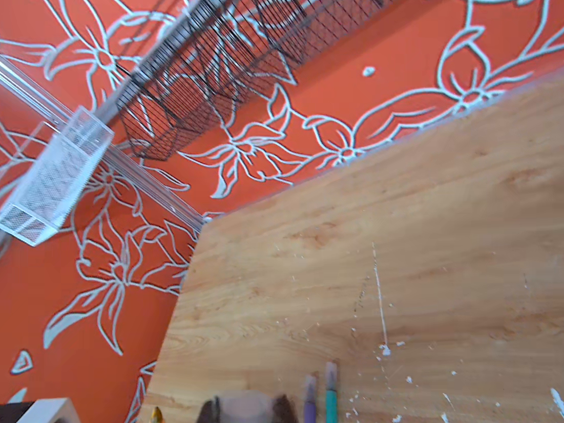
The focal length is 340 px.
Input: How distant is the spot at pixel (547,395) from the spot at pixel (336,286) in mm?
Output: Approx. 282 millimetres
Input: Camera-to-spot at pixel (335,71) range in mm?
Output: Approx. 623 millimetres
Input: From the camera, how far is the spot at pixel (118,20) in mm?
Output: Approx. 599 millimetres
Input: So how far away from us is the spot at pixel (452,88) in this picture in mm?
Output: Approx. 614 millimetres
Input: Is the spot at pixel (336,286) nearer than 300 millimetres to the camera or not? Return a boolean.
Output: False
